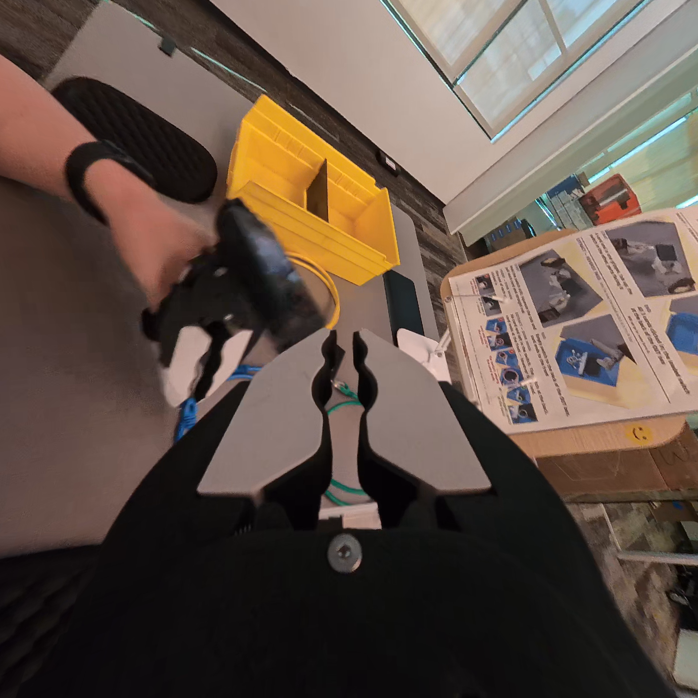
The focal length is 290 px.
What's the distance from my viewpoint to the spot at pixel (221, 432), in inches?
The camera is separated from the spot at pixel (221, 432) by 3.1 inches.
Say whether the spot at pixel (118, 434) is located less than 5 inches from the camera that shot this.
No.
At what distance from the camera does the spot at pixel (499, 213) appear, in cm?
The spot at pixel (499, 213) sits 332.4 centimeters from the camera.
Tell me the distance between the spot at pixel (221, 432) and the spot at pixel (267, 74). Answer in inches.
Between the spot at pixel (221, 432) and the spot at pixel (267, 74), the distance is 115.6 inches.
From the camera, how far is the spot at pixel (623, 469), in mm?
The spot at pixel (623, 469) is at a depth of 2025 millimeters.
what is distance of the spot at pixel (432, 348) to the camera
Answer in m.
The spot at pixel (432, 348) sits 0.692 meters from the camera.
